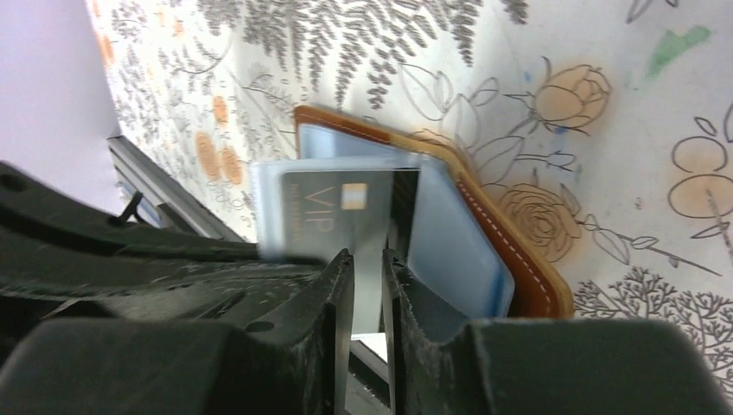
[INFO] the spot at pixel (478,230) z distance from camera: 5 inches
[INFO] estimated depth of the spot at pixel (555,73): 4 inches
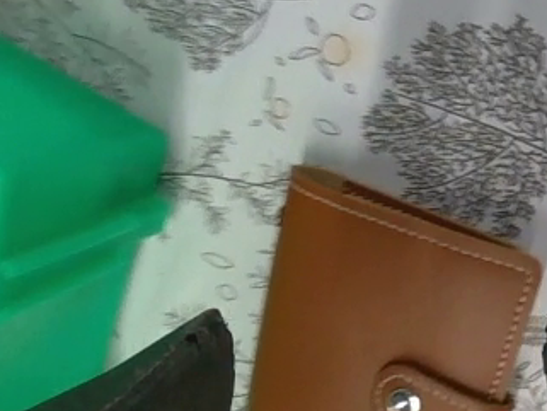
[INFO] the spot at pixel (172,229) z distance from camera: 10 inches
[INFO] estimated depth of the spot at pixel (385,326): 8 inches
